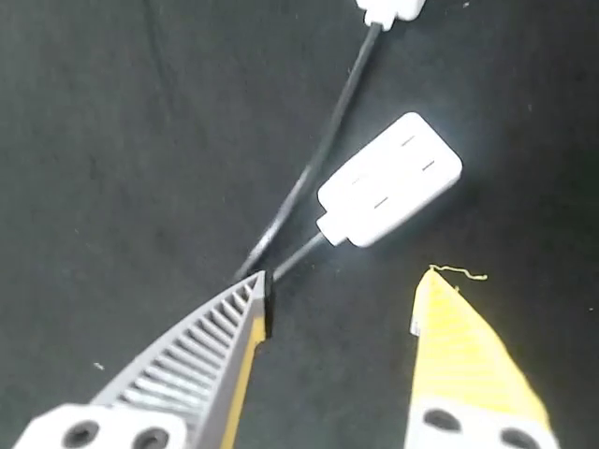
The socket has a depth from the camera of 15.9 cm.
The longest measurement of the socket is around 5.8 cm.
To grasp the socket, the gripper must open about 3.2 cm.
